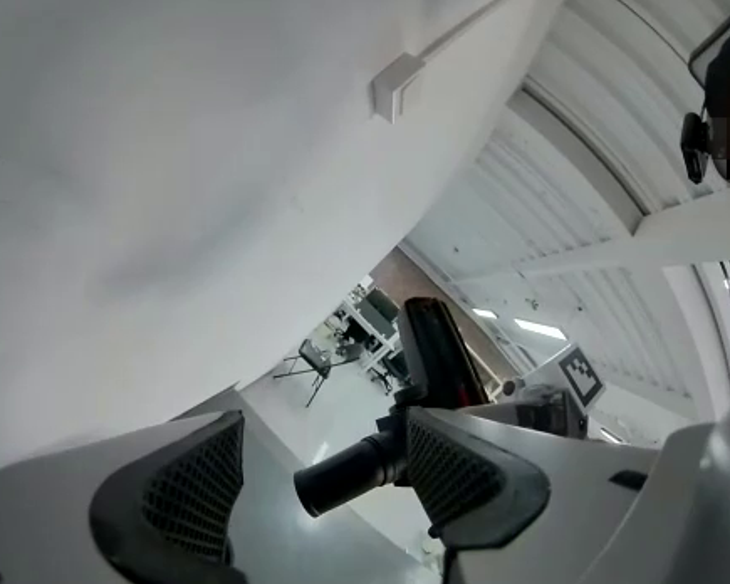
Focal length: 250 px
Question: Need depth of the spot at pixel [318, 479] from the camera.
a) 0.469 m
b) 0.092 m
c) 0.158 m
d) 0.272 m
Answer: c)

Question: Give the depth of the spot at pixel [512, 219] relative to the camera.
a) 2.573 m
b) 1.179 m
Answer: a)

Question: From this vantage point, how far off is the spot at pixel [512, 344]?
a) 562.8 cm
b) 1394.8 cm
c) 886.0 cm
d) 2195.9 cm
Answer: a)

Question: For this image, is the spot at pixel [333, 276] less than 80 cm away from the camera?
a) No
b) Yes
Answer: a)

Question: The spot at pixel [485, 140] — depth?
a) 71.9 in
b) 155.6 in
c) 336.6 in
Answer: a)

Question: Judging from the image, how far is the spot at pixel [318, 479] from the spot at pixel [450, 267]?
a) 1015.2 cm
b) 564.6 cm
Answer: b)

